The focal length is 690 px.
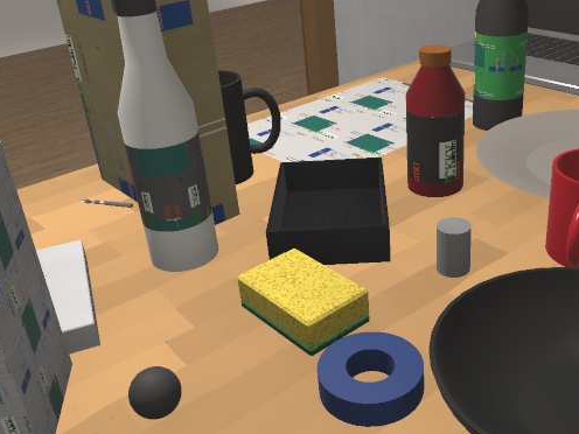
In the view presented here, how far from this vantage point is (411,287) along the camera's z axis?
54.6 centimetres

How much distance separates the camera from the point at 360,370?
0.463m

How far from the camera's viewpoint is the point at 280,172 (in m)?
0.681

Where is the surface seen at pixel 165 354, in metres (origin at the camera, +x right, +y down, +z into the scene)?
(-0.089, 0.099, 0.507)

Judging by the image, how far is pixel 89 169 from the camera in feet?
2.702

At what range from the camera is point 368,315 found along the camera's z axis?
0.510 metres

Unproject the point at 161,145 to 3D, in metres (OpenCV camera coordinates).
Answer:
(-0.099, -0.056, 0.549)

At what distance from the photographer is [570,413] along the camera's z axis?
15.95 inches

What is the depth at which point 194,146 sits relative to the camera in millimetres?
568

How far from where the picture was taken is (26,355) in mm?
416

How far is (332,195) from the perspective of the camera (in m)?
0.697
